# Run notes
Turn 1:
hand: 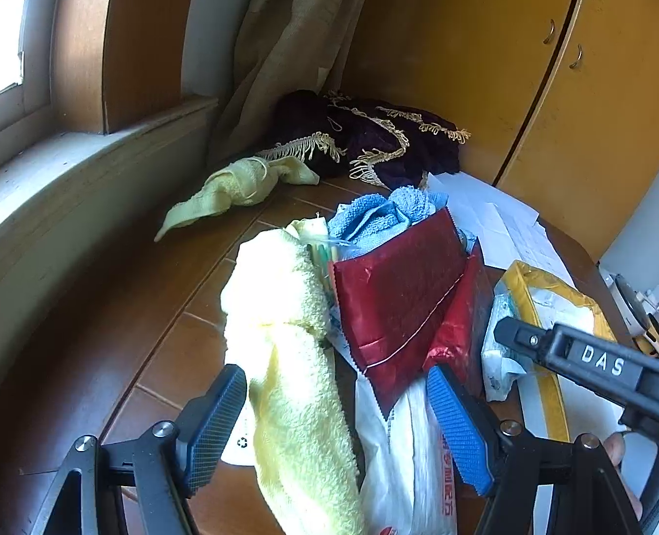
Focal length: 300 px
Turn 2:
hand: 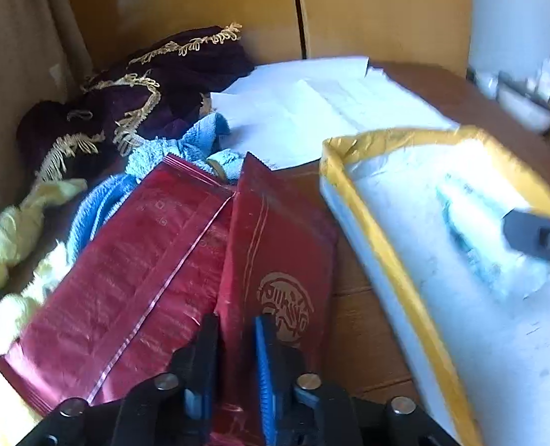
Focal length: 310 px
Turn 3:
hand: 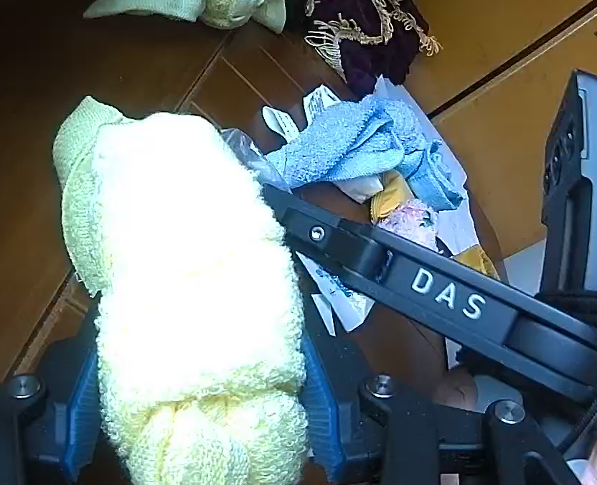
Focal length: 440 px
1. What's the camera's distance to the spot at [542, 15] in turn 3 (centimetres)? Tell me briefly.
Around 57.4 centimetres.
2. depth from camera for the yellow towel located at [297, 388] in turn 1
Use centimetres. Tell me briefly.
The camera is 12.6 centimetres from the yellow towel located at [297, 388] in turn 1.
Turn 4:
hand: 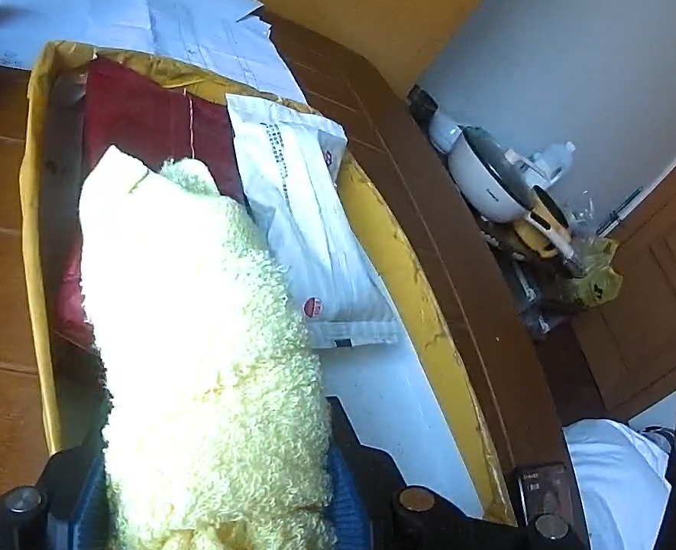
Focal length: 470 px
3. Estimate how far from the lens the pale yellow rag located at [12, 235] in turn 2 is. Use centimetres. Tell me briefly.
The depth is 20.2 centimetres.
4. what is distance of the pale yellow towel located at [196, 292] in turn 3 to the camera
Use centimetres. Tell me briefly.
It's roughly 9.2 centimetres from the lens.
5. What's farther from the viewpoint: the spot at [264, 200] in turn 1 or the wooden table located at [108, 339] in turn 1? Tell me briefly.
That would be the spot at [264, 200] in turn 1.
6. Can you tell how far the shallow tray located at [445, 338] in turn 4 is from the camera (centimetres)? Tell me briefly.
About 23.7 centimetres from the camera.
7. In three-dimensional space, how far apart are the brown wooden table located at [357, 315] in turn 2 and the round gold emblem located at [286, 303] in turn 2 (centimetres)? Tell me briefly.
Estimated: 5.9 centimetres.
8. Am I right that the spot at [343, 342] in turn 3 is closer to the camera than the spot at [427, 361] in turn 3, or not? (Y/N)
Y
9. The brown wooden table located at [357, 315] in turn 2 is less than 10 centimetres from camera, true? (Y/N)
N
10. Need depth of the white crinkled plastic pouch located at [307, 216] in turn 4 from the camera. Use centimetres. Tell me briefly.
It's roughly 21.2 centimetres from the lens.
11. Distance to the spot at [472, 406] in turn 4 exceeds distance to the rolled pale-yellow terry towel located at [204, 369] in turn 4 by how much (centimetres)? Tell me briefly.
About 12.9 centimetres further away.
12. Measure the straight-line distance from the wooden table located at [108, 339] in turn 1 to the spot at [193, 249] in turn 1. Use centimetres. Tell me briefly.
Somewhere around 10.7 centimetres.
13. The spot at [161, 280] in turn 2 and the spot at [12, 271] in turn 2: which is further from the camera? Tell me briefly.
The spot at [12, 271] in turn 2 is the farther one.
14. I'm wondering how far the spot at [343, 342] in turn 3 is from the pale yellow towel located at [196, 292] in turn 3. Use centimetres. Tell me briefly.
~3.6 centimetres
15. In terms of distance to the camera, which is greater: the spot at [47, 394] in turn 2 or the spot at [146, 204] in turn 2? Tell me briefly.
That's the spot at [146, 204] in turn 2.
